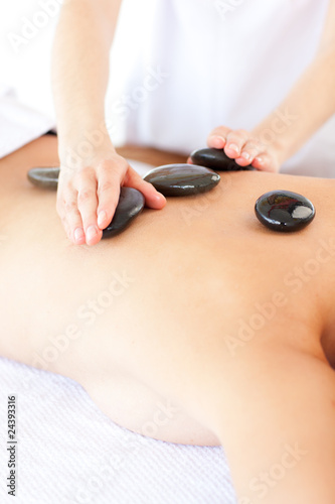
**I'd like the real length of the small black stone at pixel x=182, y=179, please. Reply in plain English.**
I'd put the small black stone at pixel x=182, y=179 at 85 mm.

